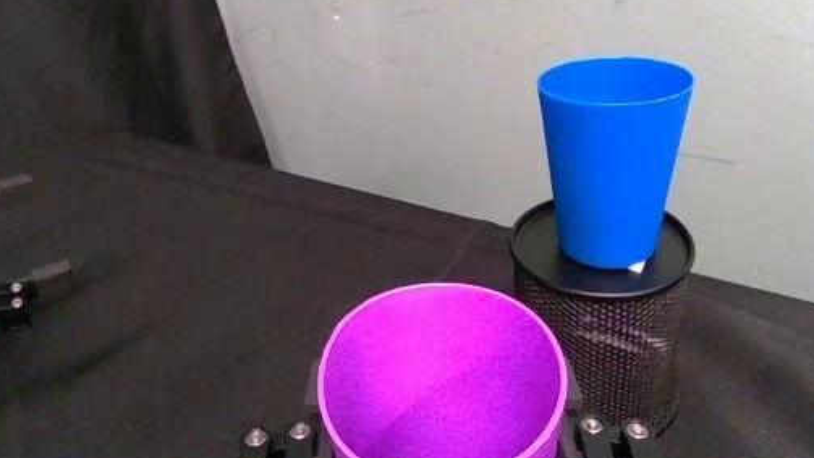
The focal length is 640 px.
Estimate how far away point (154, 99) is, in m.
0.887
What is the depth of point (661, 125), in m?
0.247
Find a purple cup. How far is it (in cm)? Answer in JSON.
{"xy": [444, 377], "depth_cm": 16.6}
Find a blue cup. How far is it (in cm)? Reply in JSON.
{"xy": [612, 110], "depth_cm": 24.4}
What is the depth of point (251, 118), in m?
0.993
